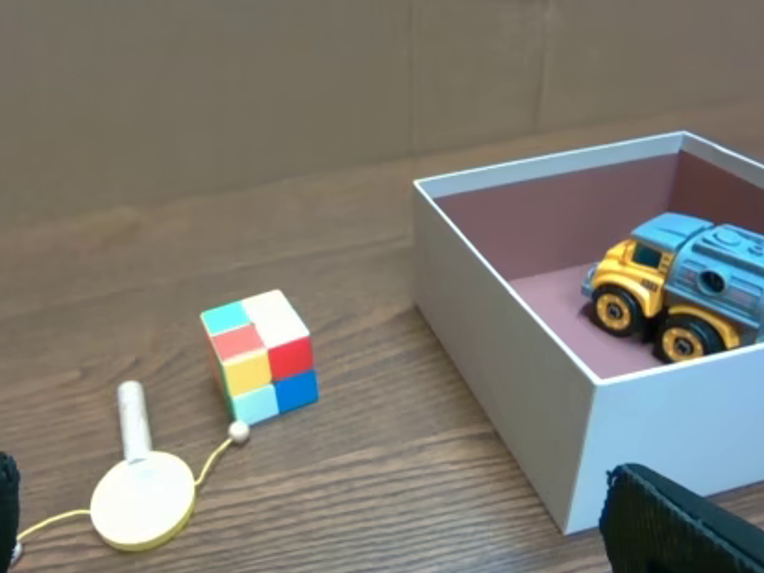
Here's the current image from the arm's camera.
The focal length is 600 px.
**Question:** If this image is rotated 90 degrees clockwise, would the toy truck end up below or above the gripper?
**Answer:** below

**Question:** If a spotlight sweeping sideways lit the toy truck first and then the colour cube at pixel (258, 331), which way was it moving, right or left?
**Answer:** left

